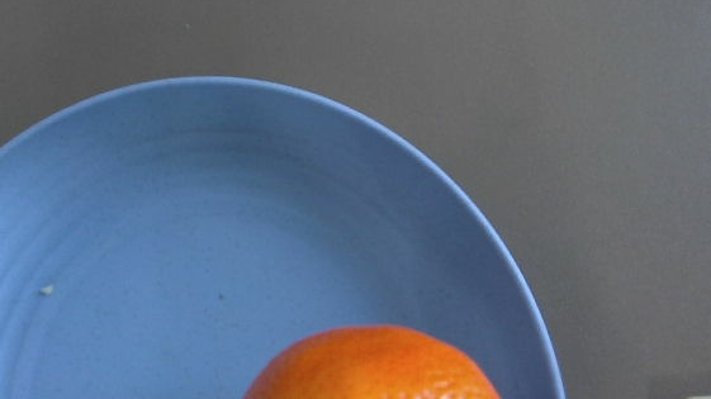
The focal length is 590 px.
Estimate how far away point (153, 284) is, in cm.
21.7
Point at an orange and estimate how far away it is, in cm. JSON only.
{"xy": [380, 386], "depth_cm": 11.8}
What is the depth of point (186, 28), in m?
0.237
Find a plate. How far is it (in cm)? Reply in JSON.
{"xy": [113, 275], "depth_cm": 21.9}
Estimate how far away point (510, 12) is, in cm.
22.4
